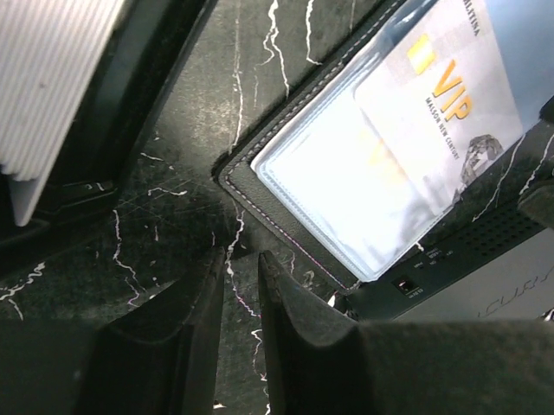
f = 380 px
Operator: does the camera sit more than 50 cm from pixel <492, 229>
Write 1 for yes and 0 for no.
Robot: 0
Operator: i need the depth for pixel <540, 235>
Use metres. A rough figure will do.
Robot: 0.21 m
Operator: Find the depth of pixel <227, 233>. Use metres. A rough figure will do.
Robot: 0.15 m
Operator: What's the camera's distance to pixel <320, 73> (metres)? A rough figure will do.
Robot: 0.13 m
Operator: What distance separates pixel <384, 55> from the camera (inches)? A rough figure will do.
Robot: 5 in
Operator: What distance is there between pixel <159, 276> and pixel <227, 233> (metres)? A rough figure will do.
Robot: 0.03 m
